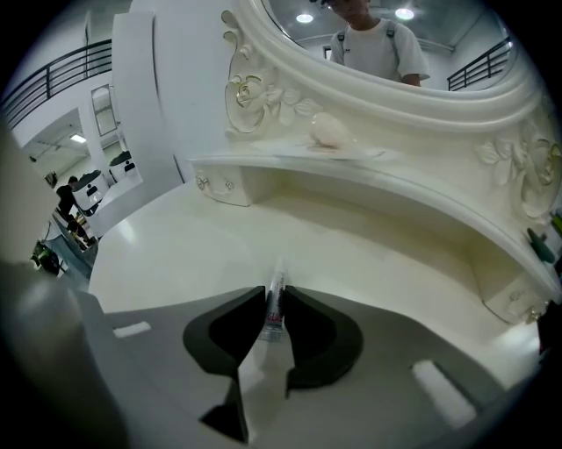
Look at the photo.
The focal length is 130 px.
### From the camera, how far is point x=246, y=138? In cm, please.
Around 25.9 cm.

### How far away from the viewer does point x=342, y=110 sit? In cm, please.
Looks like 13.6 cm.

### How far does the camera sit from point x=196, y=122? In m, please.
About 0.384 m from the camera.

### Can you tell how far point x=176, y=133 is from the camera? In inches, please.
Point x=176, y=133 sits about 20.3 in away.

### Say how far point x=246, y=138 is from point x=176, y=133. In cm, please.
Estimated: 59.3 cm.

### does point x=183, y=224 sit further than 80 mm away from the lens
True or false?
true

